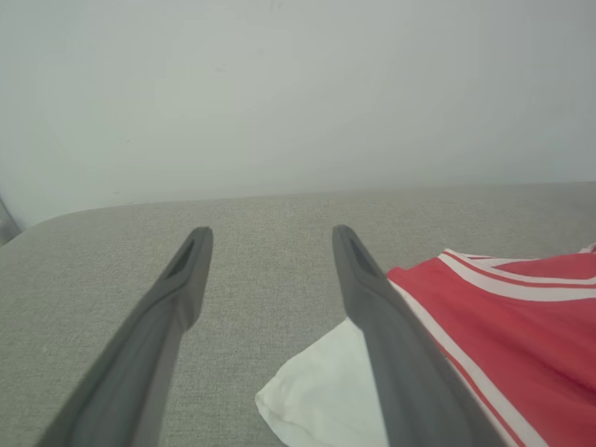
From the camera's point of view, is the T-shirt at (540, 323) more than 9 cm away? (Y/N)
Y

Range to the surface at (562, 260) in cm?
24.9 cm

